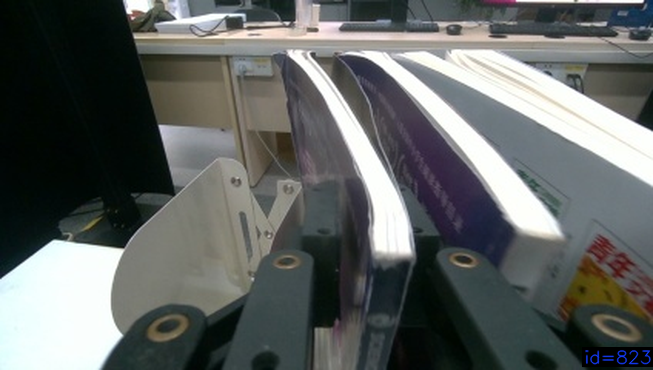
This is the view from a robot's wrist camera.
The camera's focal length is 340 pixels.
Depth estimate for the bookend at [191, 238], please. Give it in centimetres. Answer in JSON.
{"value_cm": 25.7}
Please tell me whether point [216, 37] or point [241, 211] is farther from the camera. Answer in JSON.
{"value": "point [216, 37]"}
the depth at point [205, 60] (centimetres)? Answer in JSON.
{"value_cm": 145.0}
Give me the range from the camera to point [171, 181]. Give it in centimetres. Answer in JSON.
{"value_cm": 141.6}
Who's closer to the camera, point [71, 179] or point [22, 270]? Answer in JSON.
{"value": "point [22, 270]"}
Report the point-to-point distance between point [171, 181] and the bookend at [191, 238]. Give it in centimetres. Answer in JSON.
{"value_cm": 128.6}
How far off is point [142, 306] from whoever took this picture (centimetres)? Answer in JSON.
{"value_cm": 20.9}
